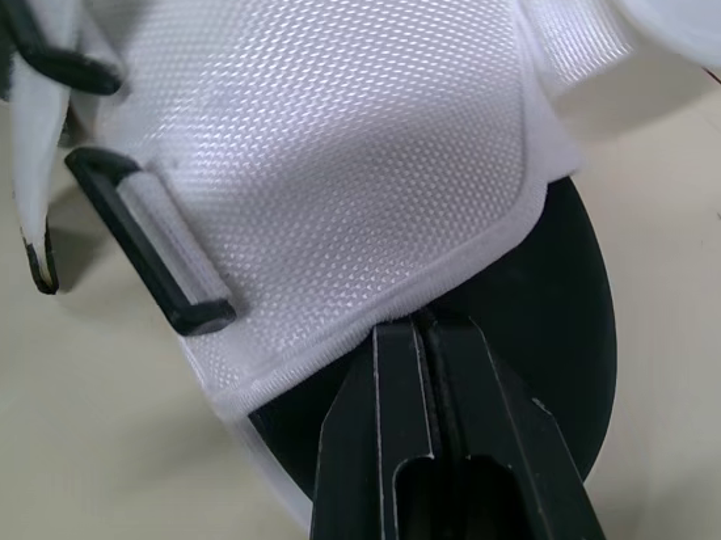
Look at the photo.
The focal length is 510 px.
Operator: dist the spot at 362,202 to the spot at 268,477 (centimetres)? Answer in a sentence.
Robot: Between the spot at 362,202 and the spot at 268,477, the distance is 5.6 centimetres.
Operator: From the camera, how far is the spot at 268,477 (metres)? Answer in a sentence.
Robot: The estimated depth of the spot at 268,477 from the camera is 0.098 metres.
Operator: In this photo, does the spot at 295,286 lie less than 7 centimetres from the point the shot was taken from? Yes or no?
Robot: no
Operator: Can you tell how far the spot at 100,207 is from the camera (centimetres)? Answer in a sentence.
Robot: Looking through the camera, the spot at 100,207 is about 8.0 centimetres away.
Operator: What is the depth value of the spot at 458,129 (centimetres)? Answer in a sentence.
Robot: The range from the camera to the spot at 458,129 is 9.9 centimetres.
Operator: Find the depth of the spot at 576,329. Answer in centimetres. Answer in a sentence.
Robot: Seen from the camera, the spot at 576,329 lies at a depth of 10.1 centimetres.
